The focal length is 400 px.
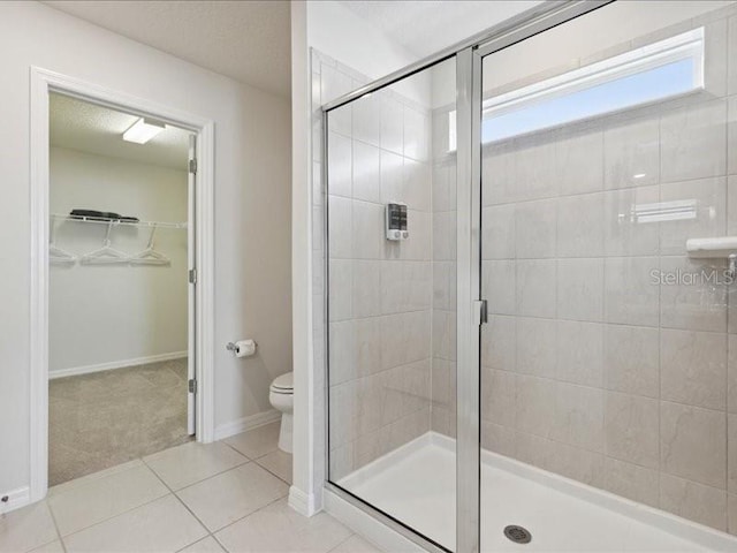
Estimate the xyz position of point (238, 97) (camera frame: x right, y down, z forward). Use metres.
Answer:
(-0.90, -1.25, 2.78)

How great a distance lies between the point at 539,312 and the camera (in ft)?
6.75

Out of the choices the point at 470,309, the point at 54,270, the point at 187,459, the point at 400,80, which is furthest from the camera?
the point at 54,270

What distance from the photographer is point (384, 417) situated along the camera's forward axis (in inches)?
79.0

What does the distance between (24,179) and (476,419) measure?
7.54 feet

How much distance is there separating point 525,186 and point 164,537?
2305mm

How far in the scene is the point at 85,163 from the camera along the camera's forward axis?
434cm

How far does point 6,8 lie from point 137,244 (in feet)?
10.5

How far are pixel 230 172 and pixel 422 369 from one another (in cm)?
184

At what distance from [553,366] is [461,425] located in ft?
2.65

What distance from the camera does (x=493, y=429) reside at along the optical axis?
2.09 meters

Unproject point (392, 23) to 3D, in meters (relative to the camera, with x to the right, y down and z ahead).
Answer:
(0.12, -1.34, 2.11)

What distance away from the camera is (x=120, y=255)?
4.58 m

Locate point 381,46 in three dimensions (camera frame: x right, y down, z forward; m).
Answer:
(0.07, -1.25, 2.18)

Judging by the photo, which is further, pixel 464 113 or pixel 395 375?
pixel 395 375

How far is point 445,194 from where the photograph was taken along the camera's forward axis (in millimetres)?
1685

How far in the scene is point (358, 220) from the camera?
195 cm

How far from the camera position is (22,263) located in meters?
1.89

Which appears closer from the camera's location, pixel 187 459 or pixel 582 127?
pixel 582 127

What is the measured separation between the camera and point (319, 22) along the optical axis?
6.09ft

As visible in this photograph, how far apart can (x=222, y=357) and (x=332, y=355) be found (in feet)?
3.61

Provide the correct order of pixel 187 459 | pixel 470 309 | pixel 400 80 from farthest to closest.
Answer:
pixel 187 459, pixel 400 80, pixel 470 309

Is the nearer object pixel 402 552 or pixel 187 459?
pixel 402 552
